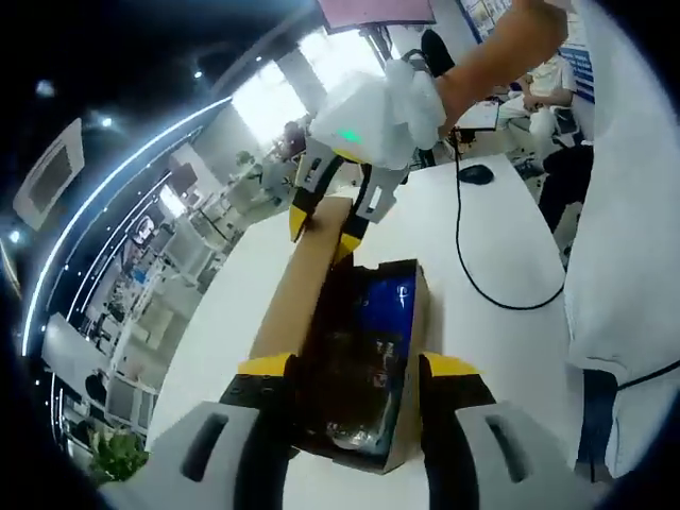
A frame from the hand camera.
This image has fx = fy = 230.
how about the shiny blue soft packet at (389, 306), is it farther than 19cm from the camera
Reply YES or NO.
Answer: YES.
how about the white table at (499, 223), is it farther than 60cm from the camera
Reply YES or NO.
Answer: NO.
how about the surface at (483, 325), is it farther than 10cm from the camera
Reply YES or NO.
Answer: YES.
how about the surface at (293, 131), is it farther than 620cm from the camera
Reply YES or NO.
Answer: NO.
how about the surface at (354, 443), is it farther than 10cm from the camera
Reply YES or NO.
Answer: YES.
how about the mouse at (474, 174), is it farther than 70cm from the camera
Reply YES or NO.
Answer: NO.
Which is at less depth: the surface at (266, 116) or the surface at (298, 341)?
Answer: surface at (298, 341)
